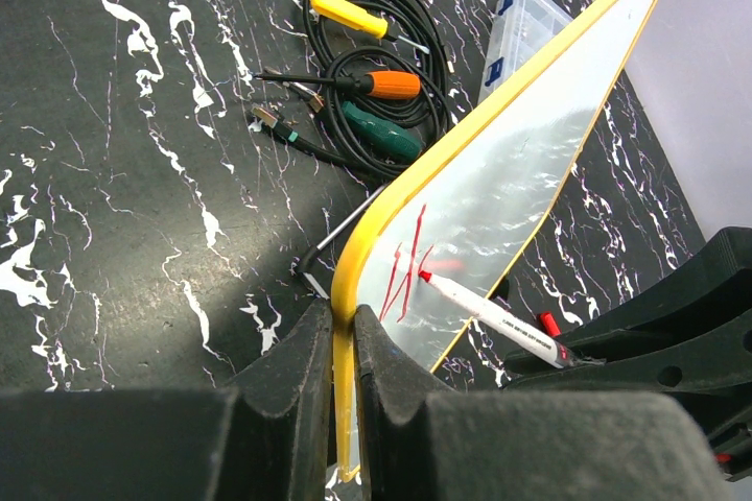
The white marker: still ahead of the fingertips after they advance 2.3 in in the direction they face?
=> No
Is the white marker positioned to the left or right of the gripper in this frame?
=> Should be right.
